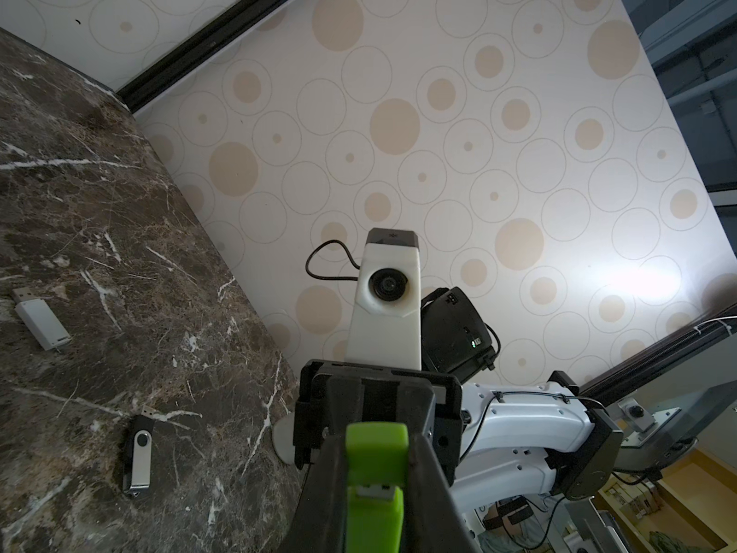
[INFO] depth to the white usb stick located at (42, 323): 26 centimeters.
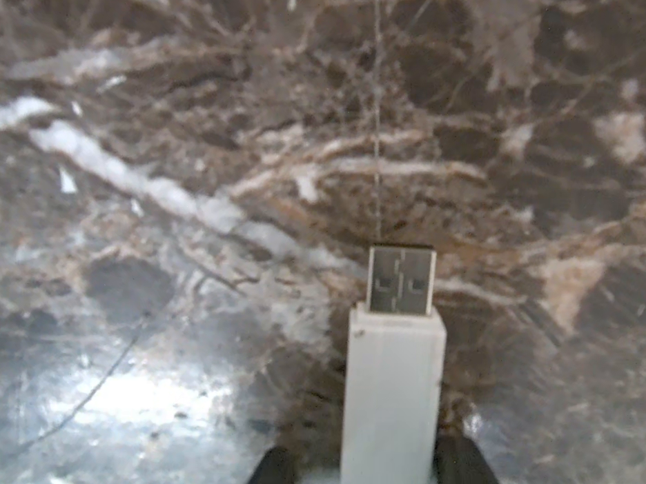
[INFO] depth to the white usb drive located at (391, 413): 9 centimeters.
